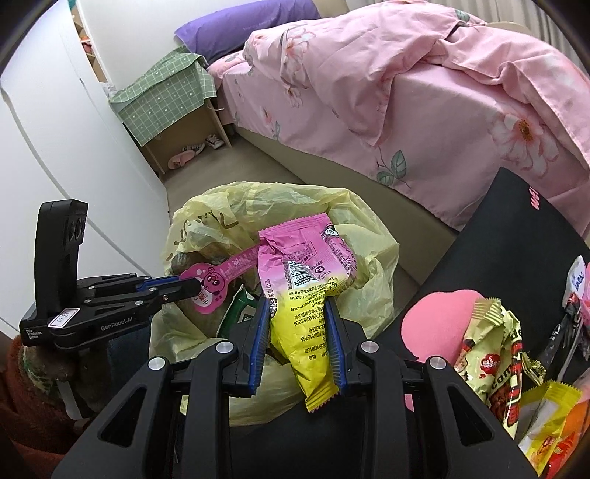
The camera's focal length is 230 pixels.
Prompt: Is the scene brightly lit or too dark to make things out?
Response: Brightly lit

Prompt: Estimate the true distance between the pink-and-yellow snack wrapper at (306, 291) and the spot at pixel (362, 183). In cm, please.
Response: 50.8 cm.

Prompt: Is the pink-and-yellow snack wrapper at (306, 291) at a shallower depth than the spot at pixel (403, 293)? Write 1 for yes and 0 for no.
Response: 1

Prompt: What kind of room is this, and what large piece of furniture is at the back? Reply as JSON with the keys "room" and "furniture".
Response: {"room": "bedroom", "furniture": "bed"}

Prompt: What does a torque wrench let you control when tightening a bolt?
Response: How much torque is applied

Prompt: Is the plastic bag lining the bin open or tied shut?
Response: Open

